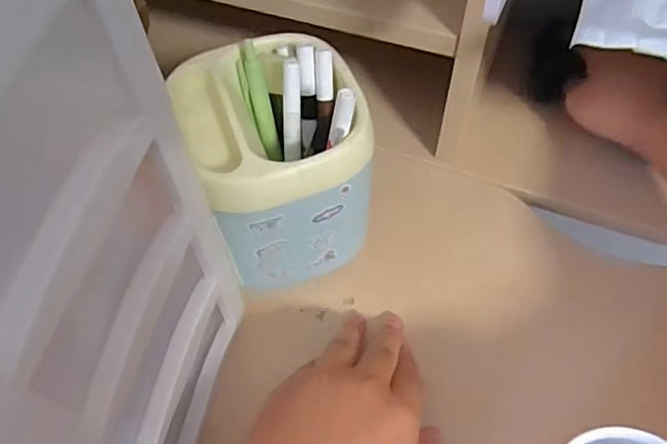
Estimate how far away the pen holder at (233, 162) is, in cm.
32.7
